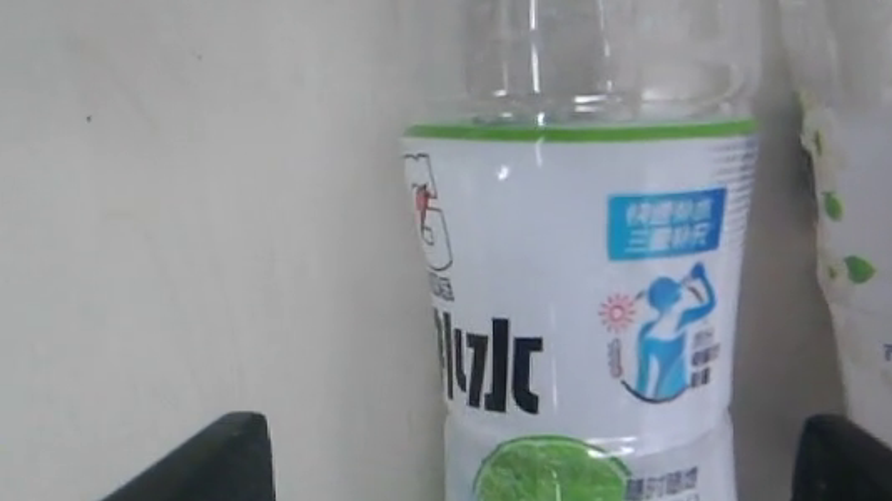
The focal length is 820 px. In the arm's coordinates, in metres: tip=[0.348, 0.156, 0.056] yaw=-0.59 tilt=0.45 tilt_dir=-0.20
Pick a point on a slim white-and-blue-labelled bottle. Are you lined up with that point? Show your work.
Slim white-and-blue-labelled bottle: pixel (580, 9)
Going straight down, the gripper lands at: (459, 393)
Gap right in the image: about 0.018 m
Gap up in the image: about 0.069 m
Image right, in the arm's axes = (cos(yaw), sin(yaw)) = (cos(-0.59), sin(-0.59)) = (0.831, -0.556)
Image up, in the arm's axes = (-sin(yaw), cos(yaw)) = (0.556, 0.831)
Move = gap right * image right + gap up * image up = 0.018 * (0.831, -0.556) + 0.069 * (0.556, 0.831) = (0.053, 0.047) m
New position = tip + move = (0.348, 0.156) + (0.053, 0.047) = (0.401, 0.203) m
Distance to move = sqrt(0.053^2 + 0.047^2) = 0.071 m
Lined up (within 0.02 m)? 0.071 >= 0.02, so no
